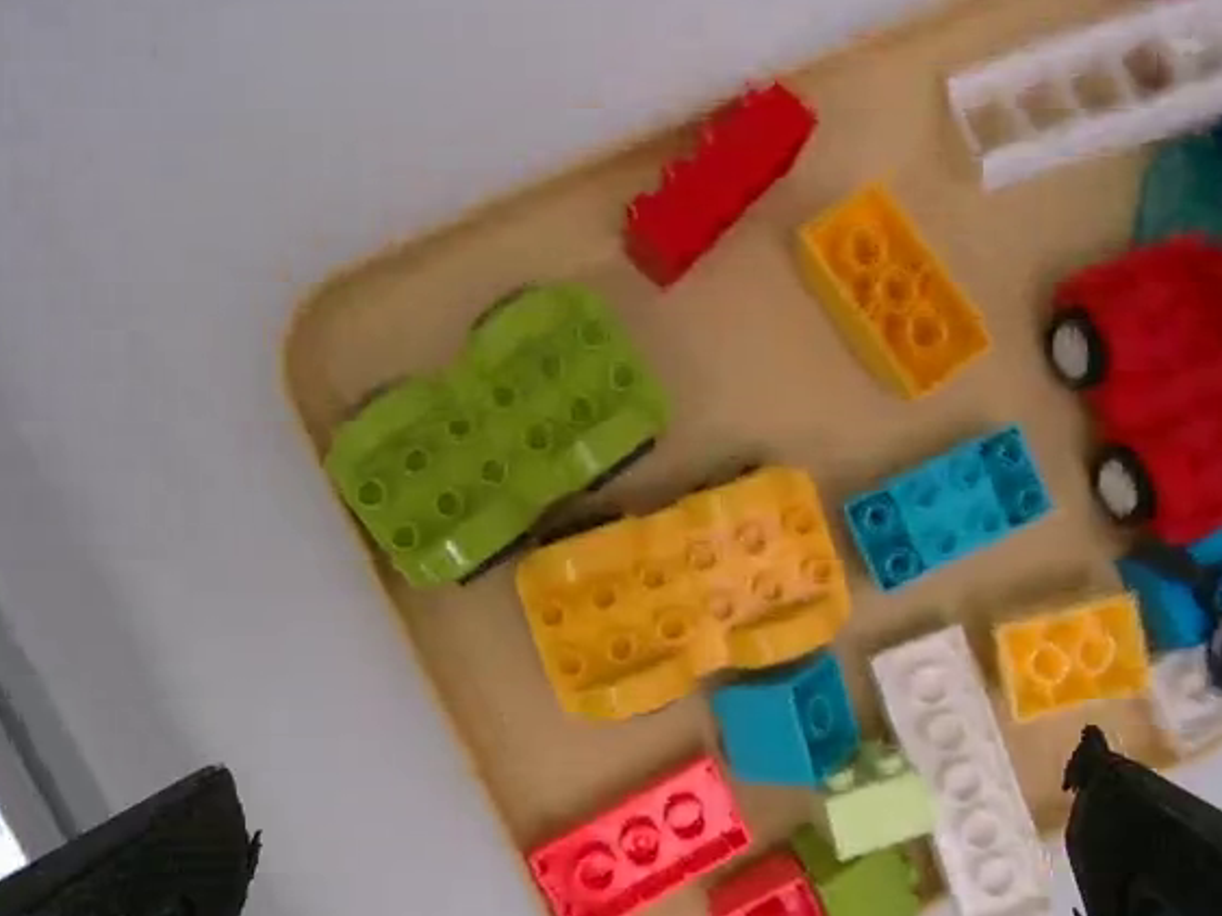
In this image, is the orange-yellow brick located at (895, 294) narrower than 8 cm?
(a) Yes
(b) No
=> a
What size is the smaller yellow brick located at (1071, 656) along its longest edge?
(a) 5 cm
(b) 3 cm
=> a
What's the grasp width for the smaller yellow brick located at (1071, 656)?
(a) 3 cm
(b) 2 cm
=> a
Give the true size of the orange-yellow brick located at (895, 294) along its longest axis. Round it.
=> 7 cm.
What's the depth to the red car?
(a) 13 cm
(b) 6 cm
(c) 27 cm
=> c
